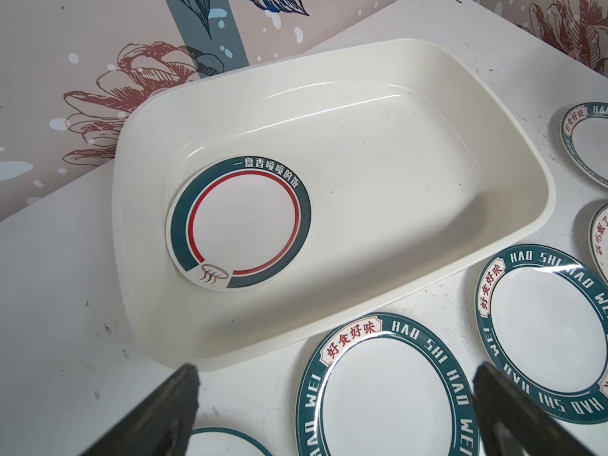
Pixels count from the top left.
(1) How far into the scene is the spot at pixel 551,60, counting from the camera?
Solution: The spot at pixel 551,60 sits 491 mm from the camera.
(2) How far is the spot at pixel 211,198 away from the spot at pixel 423,450?
Solution: The 3D distance between the spot at pixel 211,198 and the spot at pixel 423,450 comes to 365 mm.
(3) Estimate depth: the spot at pixel 232,82.
Solution: The spot at pixel 232,82 is at a depth of 388 mm.
